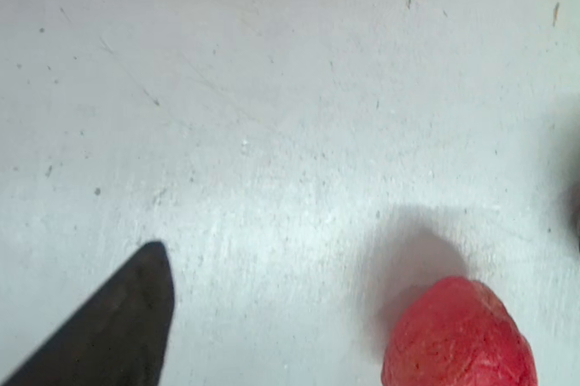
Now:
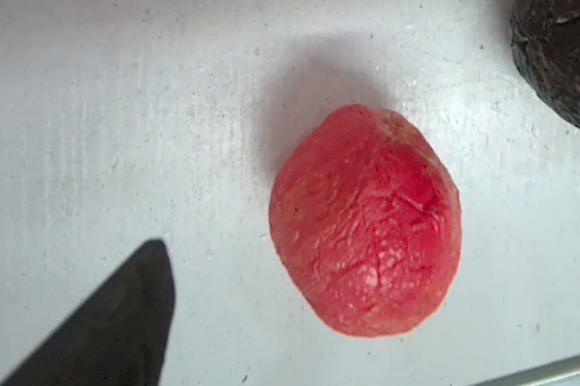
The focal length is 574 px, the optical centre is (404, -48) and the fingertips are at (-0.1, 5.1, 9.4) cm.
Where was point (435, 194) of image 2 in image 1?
[526, 368]
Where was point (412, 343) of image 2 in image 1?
out of view
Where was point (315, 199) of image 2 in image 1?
[435, 359]
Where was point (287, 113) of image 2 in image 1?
[393, 270]
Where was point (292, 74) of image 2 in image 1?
[402, 238]
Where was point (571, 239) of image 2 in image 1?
out of view
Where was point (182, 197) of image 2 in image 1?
[302, 334]
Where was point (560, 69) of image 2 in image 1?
out of view
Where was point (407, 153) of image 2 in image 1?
[506, 329]
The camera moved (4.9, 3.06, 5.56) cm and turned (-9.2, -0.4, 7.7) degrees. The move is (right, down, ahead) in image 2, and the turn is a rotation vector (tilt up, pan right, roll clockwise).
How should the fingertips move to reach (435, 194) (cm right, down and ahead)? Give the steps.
In image 1: (526, 368)
Lens distortion: small
Corrected for the turn = (526, 368) rotated by (9.2, 0.4, -7.7) degrees = (563, 224)
Disparity in x = 563 − 435 = 128 px
Pixels from centre = 563 − 404 = 159 px
Depth = (focal length × move right − pixels from centre × move ahead) ÷ disparity = (574 × 4.9 − 159 × 5.56) ÷ 128 = (2812.6 − 884.04) ÷ 128 = 1928.56 ÷ 128 = 15.1 cm
Right of the camera ≈ 0.8 cm
Down from the camera ≈ 6.0 cm
From the fingertips = (right, down, depth) − fingertips = (0.8, 6.0, 15.1) − (-0.1, 5.1, 9.4) = (0.9, 0.9, 5.7) cm
If I closed now, would that point be between the fingertips? no
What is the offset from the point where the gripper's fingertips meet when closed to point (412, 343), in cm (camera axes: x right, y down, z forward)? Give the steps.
In image 1: out of view, so can't triangulate
Depth ≈ 21.2 cm
Right of the camera ≈ 0.3 cm
Down from the camera ≈ 13.6 cm
From the fingertips = (right, down, depth) − fingertips = (0.3, 13.6, 21.2) − (-0.1, 5.1, 9.4) = (0.4, 8.5, 11.8) cm
If I closed now, would that point be between the fingertips? no
